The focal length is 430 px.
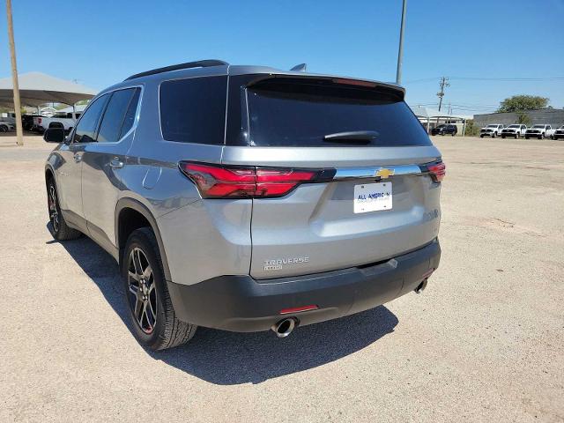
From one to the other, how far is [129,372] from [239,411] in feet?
2.60

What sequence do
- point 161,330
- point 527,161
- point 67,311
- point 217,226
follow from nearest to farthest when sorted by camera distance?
point 217,226
point 161,330
point 67,311
point 527,161

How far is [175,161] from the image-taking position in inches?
94.0

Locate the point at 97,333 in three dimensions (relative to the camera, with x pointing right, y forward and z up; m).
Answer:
(-1.35, 3.10, -0.89)

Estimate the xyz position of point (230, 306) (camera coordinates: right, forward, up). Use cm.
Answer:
(-26, 217, -48)

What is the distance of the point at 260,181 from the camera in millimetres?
2078

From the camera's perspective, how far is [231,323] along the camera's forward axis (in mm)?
2232

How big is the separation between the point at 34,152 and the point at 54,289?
1812 centimetres

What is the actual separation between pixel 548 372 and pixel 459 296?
1213mm

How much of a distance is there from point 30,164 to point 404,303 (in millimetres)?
14205

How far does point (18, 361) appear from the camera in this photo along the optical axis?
271 cm

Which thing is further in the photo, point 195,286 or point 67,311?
point 67,311

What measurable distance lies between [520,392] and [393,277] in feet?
3.31

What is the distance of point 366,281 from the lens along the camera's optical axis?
2428 millimetres

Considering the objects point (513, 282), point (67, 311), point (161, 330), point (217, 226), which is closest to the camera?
point (217, 226)

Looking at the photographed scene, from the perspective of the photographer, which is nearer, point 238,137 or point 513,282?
point 238,137

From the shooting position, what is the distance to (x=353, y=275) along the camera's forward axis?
2395 mm

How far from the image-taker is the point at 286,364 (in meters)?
2.78

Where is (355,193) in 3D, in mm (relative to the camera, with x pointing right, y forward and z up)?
(414, 2393, 102)

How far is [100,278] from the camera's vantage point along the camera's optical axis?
163 inches

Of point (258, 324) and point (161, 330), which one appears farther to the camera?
point (161, 330)

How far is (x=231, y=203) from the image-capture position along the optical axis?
2.08 m

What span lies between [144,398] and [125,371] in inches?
13.1
